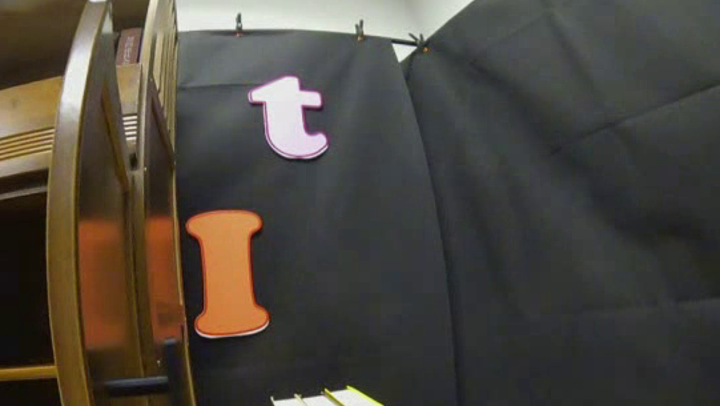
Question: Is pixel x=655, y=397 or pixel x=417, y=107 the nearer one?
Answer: Pixel x=655, y=397 is closest.

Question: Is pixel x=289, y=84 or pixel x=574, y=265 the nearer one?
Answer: Pixel x=574, y=265 is closest.

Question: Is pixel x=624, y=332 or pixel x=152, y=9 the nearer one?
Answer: Pixel x=152, y=9 is closest.

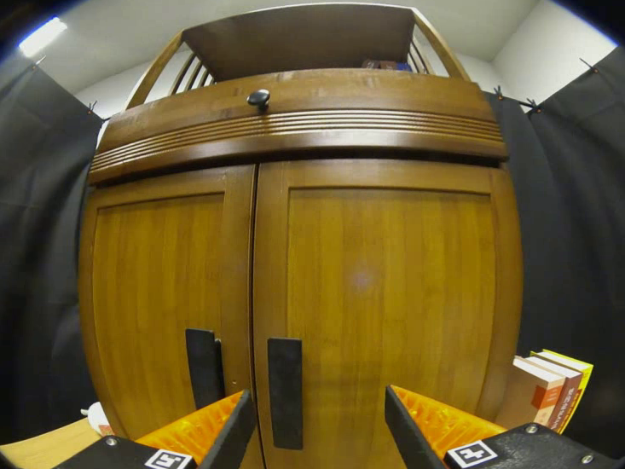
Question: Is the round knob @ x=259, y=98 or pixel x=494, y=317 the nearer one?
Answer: Pixel x=494, y=317 is closest.

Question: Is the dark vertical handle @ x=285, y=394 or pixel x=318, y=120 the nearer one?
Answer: The dark vertical handle @ x=285, y=394 is closest.

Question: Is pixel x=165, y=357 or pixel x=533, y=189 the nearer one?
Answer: Pixel x=165, y=357 is closest.

